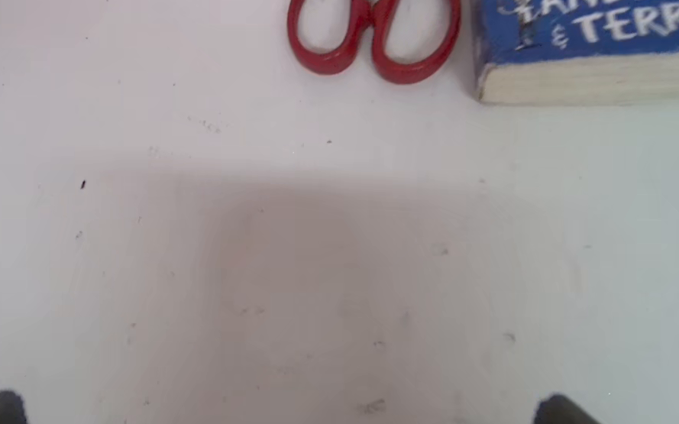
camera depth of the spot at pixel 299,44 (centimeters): 18.4
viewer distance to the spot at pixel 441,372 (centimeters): 15.7
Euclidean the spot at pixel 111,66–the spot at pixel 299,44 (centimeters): 8.1
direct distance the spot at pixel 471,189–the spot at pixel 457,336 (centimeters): 4.2
